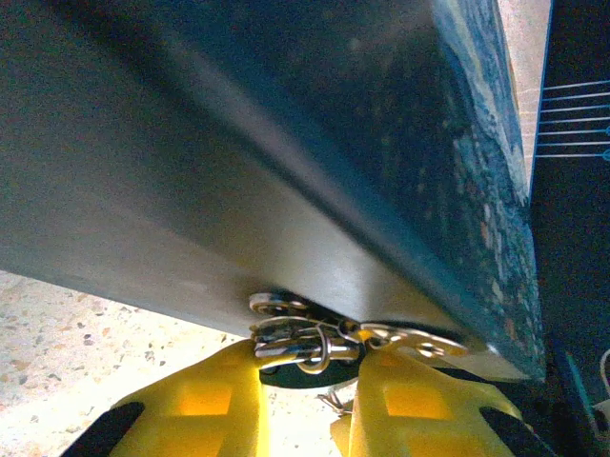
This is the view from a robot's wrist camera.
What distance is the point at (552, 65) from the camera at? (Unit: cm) 60.6 centimeters.
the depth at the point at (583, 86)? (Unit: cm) Roughly 57.8 centimeters.
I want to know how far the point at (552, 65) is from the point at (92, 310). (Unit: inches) Close to 29.3 inches.
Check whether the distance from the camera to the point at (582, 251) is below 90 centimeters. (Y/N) Y.
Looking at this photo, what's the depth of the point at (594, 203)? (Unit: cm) It's 56.6 centimeters away.
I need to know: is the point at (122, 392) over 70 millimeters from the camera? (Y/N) Y.
